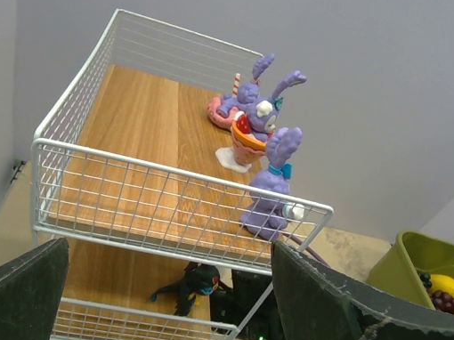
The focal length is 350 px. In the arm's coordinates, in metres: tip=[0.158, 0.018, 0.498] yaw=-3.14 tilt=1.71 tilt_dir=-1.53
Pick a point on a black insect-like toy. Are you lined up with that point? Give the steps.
Black insect-like toy: pixel (195, 286)
Where the gripper would land if lowered vertically: (134, 329)
Gap right in the picture ~ 0.083 m
Gap up in the picture ~ 0.134 m
Picture right, in the arm's axes = (cos(yaw), sin(yaw)) = (cos(-3.14), sin(-3.14)) = (-1.000, -0.002)
Picture up, in the arm's axes = (-sin(yaw), cos(yaw)) = (0.002, -1.000)
Move = gap right * picture right + gap up * picture up = 0.083 * (-1.000, -0.002) + 0.134 * (0.002, -1.000) = (-0.083, -0.134) m
Target = tip + move = (0.158, 0.018) + (-0.083, -0.134) = (0.075, -0.116) m
Distance to move = sqrt((-0.083)**2 + (-0.134)**2) = 0.158 m
Lined up (within 0.02 m)? 0.158 >= 0.02, so no
